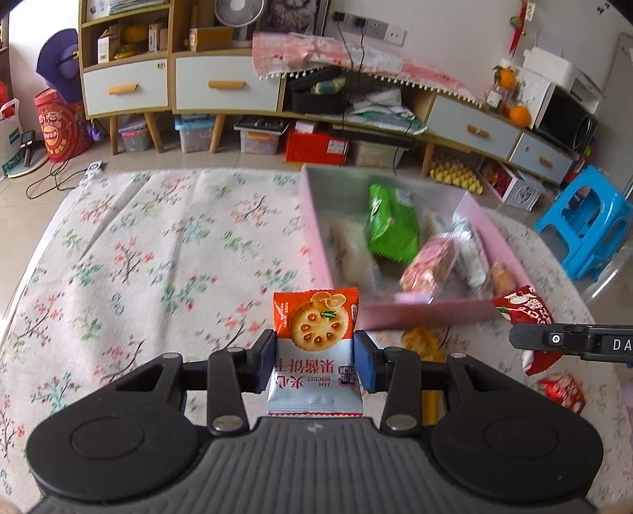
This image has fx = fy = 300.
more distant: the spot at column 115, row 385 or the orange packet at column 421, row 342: orange packet at column 421, row 342
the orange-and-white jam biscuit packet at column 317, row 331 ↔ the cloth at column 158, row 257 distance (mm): 200
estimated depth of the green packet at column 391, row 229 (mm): 288
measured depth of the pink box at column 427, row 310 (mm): 237
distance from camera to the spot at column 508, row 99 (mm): 921
